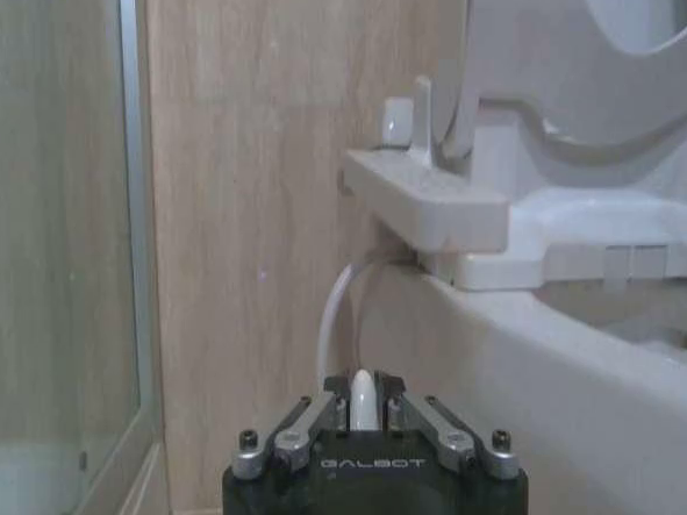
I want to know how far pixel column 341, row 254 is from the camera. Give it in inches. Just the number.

28.2

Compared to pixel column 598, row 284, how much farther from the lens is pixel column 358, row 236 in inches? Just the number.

12.1

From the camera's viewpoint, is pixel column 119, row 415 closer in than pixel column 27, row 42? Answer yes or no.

No.

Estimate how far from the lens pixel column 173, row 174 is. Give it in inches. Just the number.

25.8

